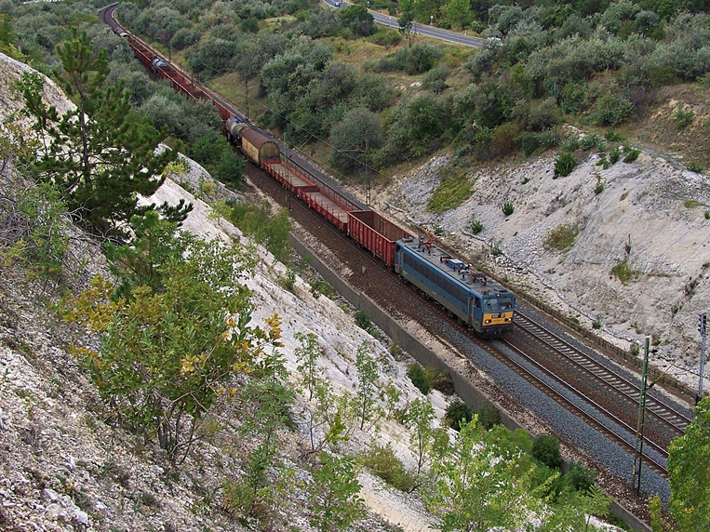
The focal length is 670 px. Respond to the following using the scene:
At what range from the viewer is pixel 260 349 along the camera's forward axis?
33.6 ft

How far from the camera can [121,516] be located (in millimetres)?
8835

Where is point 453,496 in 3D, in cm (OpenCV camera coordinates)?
(172, 400, 1175)

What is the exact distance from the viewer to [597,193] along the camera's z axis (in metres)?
36.7

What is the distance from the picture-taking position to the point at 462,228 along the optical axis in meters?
42.3

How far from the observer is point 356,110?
55.3 metres

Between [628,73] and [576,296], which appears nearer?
[576,296]

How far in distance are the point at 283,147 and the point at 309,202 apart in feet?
41.9

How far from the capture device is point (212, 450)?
472 inches

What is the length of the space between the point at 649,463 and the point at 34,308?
62.7ft

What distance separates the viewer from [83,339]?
12.5 meters

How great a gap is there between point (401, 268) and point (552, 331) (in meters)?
8.48

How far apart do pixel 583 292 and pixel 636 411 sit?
9793 mm

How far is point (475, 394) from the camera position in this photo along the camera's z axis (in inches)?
1021

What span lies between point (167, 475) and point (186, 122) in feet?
157

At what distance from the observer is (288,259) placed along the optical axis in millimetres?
33008

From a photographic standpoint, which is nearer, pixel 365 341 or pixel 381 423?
pixel 381 423

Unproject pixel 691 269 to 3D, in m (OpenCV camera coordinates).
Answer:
(15.00, 0.14, 29.74)

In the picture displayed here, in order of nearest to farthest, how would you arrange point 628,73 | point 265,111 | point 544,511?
point 544,511, point 628,73, point 265,111

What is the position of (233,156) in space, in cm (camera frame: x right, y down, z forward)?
(-875, -787, 4855)

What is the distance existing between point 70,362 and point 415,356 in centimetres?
1975

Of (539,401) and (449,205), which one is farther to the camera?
(449,205)

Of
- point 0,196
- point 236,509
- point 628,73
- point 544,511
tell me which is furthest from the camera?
point 628,73
